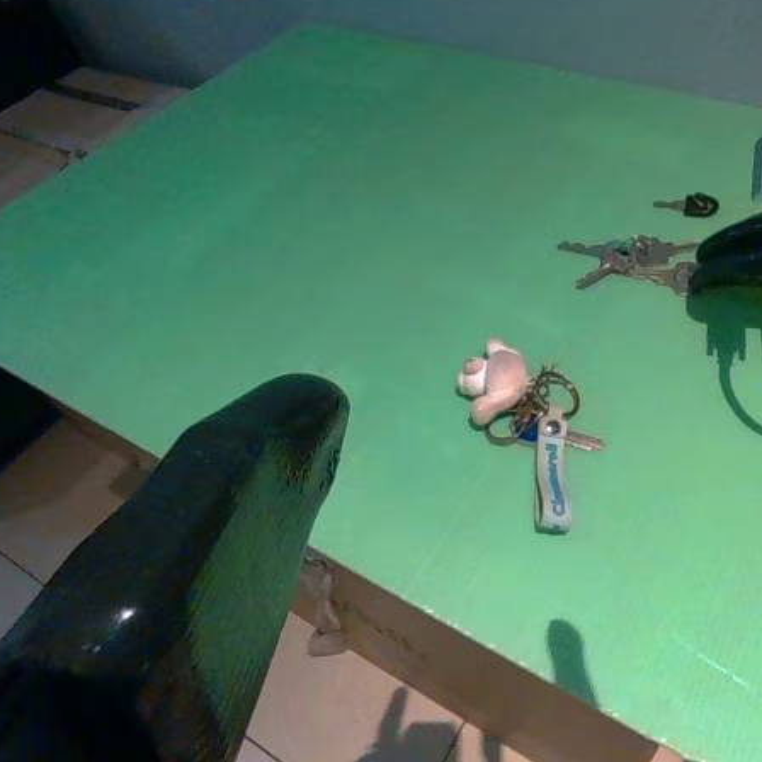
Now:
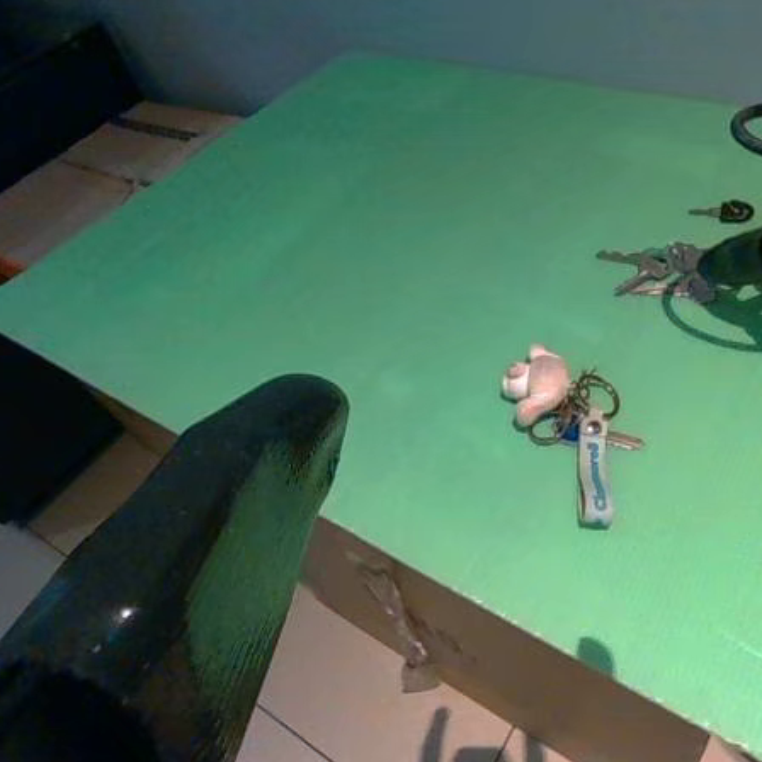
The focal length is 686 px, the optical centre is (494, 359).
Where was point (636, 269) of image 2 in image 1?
[599, 262]
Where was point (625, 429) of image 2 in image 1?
[584, 429]
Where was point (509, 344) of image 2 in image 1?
[466, 338]
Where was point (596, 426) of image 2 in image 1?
[555, 425]
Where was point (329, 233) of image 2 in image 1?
[278, 216]
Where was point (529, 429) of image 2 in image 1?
[486, 428]
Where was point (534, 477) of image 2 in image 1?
[490, 478]
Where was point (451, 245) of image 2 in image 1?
[408, 232]
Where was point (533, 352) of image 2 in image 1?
[491, 347]
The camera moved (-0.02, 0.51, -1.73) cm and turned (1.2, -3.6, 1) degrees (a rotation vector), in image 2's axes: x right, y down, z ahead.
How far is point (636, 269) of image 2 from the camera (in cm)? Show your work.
Match in image 1: (599, 262)
Lens distortion: small
Corrected for the turn = (599, 262) rotated by (-1.2, 3.6, -1) degrees = (642, 273)
Parallax in x = 642 - 636 = 6 px, too small to triangulate
Depth by eye ≈ 45.4 cm
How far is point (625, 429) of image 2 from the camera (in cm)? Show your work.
Match in image 1: (584, 429)
Lens distortion: small
Corrected for the turn = (584, 429) rotated by (-1.2, 3.6, -1) degrees = (630, 442)
Parallax in y = 442 - 429 = 13 px
Pixels from centre = 442 - 359 = 83 px
Depth = (focal length · move down - pixels from centre · move ahead) / parallax = (686 · 0.51 - 83 · (-1.73)) / 13 = (349.86 - (-143.59)) / 13 = 493.45 / 13 = 38.0 cm
